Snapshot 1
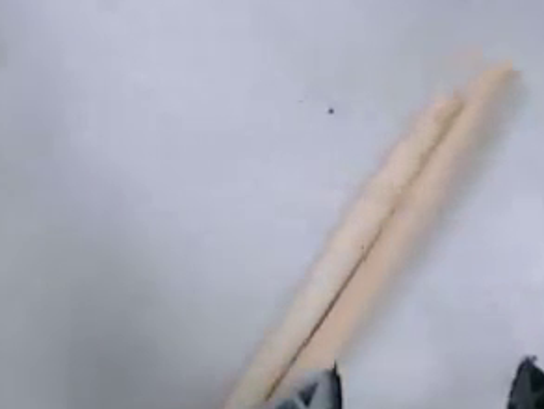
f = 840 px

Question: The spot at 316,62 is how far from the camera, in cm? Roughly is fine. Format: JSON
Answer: {"result_cm": 14}

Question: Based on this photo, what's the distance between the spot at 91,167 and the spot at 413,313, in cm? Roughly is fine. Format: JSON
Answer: {"result_cm": 6}

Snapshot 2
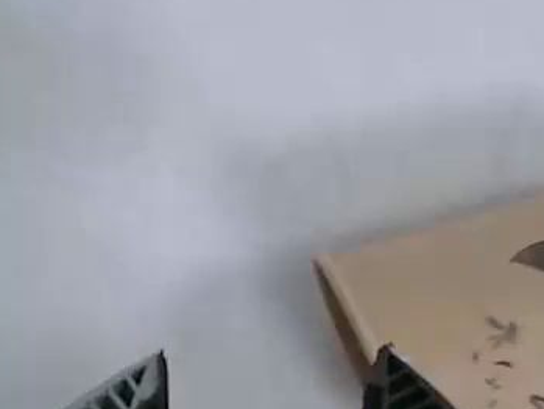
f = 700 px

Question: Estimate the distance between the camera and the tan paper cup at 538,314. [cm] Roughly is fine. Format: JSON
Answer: {"result_cm": 15}

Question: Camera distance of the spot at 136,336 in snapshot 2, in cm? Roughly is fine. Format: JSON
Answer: {"result_cm": 21}

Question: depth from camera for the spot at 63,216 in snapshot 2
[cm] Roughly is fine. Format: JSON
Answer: {"result_cm": 21}

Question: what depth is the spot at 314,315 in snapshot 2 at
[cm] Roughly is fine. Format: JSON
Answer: {"result_cm": 21}

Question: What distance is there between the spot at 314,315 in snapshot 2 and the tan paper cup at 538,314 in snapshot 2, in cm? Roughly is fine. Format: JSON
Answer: {"result_cm": 7}

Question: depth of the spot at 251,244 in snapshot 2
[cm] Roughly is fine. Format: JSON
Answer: {"result_cm": 21}

